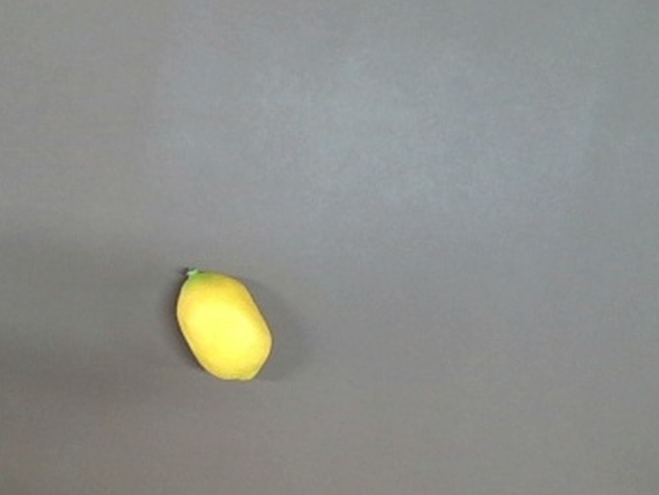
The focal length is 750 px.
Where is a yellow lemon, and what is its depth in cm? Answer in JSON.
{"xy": [226, 332], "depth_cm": 53.5}
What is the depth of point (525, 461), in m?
0.613
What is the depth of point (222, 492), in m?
0.618
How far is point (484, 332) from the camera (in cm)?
59.4
